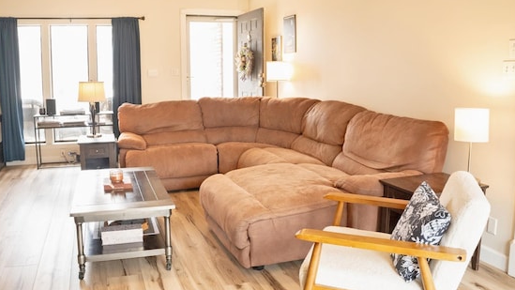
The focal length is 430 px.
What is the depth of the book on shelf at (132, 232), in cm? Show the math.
Edges: (99, 234), (158, 229)
True size ≈ 38.9 cm
Size in the image = sqrt((158 - 99)^2 + (234 - 229)^2) = 59 px
Distance = focal length * true size / size in the image = 430 * 38.9 / 59 = 283.5 cm
